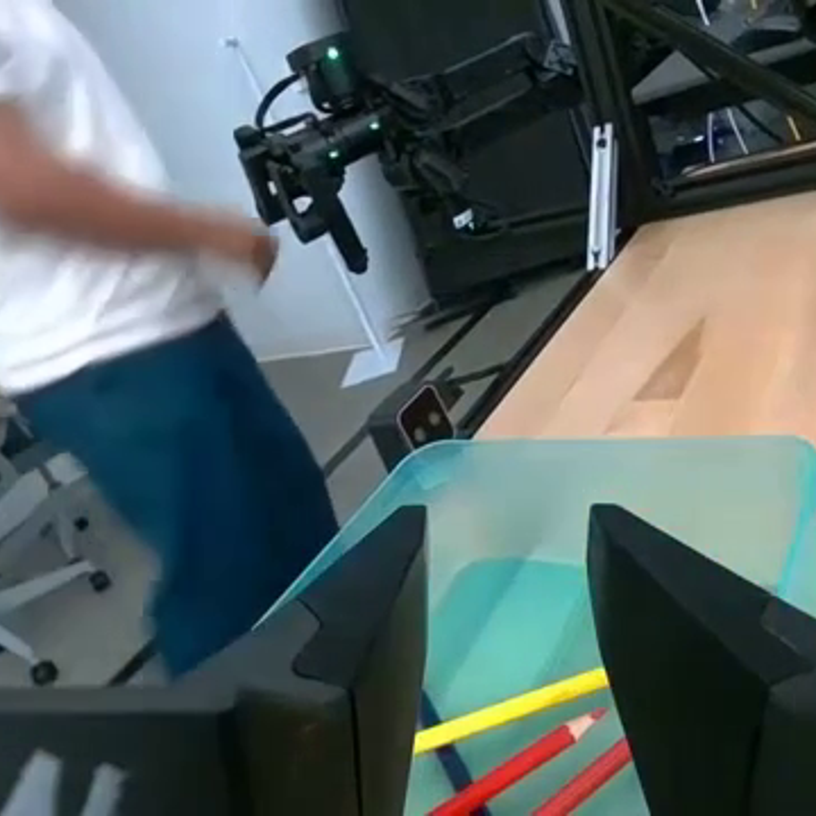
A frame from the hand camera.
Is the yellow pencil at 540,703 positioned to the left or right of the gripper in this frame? Right
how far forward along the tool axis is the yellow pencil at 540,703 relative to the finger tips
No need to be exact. 13 cm
